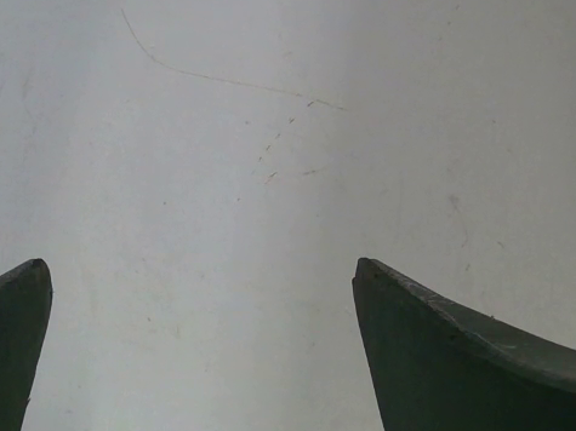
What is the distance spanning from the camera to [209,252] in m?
0.330

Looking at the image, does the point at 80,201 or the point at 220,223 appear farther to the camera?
the point at 220,223

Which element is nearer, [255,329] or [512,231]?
[255,329]

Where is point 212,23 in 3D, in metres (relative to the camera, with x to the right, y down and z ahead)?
(-0.050, -0.126, 0.336)

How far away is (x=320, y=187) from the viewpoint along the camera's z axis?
0.367 m

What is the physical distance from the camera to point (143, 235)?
1.022ft

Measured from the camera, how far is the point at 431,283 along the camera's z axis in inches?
15.98

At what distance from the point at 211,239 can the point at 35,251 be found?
10.7cm

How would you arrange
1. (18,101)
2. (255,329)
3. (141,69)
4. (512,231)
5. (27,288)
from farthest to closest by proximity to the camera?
1. (512,231)
2. (255,329)
3. (141,69)
4. (18,101)
5. (27,288)

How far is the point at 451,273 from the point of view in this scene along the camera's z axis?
1.359 feet

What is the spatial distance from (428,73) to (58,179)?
282 mm

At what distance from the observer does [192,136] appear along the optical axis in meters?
0.327

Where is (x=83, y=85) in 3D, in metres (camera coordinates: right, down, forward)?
(-0.123, -0.079, 0.298)

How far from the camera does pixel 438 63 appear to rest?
41.6 centimetres

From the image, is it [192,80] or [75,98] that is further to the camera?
[192,80]

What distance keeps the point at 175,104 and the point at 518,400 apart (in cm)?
28.4

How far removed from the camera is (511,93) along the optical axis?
0.448 m

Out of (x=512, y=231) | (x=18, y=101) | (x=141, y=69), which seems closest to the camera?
(x=18, y=101)

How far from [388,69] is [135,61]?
0.614 feet

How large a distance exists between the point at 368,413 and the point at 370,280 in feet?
0.890

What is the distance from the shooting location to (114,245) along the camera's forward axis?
0.303 meters

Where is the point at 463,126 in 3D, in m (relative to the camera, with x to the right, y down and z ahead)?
(0.133, -0.069, 0.425)

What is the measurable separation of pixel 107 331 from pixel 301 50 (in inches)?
8.94
